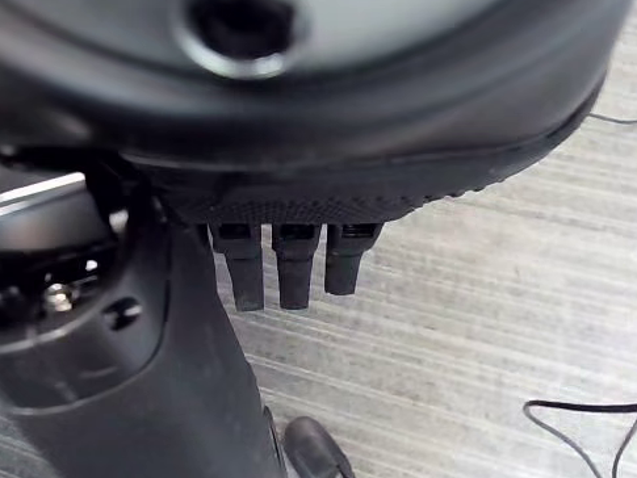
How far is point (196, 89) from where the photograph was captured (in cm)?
5.4

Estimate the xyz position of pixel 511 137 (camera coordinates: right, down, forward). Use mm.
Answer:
(35, -18, 78)

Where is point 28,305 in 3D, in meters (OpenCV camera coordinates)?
(-0.034, 0.008, 0.043)

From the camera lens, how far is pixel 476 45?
5.9 centimetres

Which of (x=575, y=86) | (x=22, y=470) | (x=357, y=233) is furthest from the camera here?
(x=22, y=470)

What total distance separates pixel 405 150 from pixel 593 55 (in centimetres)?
3.3

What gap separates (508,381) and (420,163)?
59.9 cm

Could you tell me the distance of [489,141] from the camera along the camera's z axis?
75 mm

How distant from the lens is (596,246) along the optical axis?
24.69 inches

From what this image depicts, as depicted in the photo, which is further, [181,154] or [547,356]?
[547,356]

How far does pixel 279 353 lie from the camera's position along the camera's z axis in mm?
610

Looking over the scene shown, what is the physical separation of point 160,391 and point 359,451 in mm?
588

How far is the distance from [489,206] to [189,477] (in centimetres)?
66.2

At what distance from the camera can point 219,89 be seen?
55 millimetres

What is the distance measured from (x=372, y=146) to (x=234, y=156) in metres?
0.023

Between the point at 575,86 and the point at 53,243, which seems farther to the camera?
the point at 575,86

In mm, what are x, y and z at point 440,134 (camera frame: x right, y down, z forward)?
(20, -17, 70)

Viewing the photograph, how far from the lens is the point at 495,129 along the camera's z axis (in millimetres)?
73

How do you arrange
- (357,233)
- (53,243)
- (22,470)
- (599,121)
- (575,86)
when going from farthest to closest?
(599,121)
(22,470)
(357,233)
(575,86)
(53,243)

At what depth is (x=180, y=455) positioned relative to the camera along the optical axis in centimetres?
6.3

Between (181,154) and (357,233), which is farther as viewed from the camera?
(357,233)

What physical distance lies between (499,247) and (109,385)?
66.1cm

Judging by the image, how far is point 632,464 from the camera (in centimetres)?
53.5
